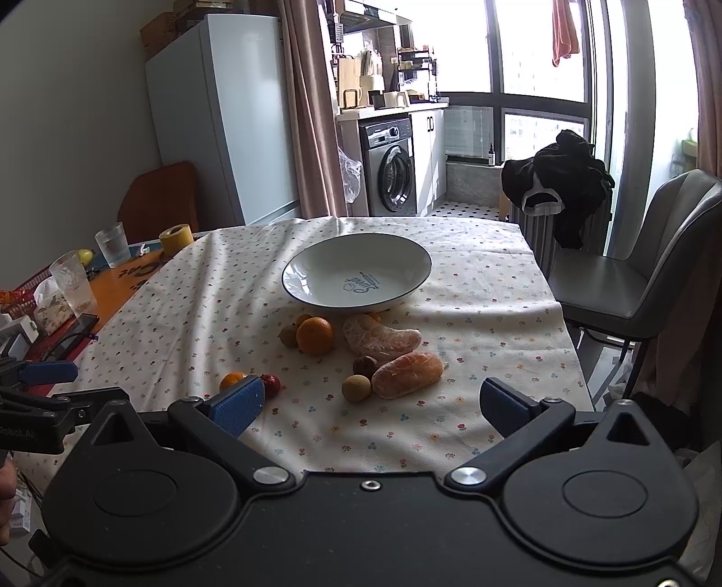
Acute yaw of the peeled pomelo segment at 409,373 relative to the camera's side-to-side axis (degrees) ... 24
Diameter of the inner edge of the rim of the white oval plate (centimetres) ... 20
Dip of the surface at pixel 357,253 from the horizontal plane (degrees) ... 35
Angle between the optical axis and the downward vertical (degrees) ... 57
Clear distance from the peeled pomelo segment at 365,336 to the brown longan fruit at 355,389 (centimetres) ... 3
